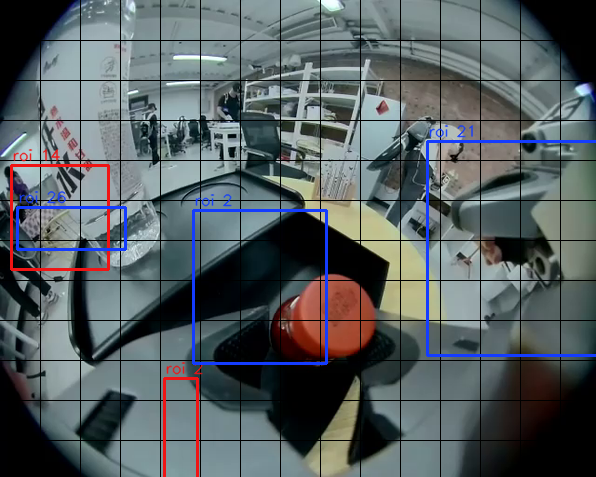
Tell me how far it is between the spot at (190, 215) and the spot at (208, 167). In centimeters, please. 337.4
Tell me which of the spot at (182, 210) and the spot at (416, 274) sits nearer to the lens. spot at (182, 210)
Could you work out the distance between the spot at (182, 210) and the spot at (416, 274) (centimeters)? 37.7
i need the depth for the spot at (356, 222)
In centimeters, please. 31.0
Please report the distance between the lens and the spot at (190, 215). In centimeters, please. 12.0
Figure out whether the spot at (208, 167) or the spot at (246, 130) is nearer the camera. spot at (246, 130)
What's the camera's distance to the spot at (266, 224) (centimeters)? 12.9
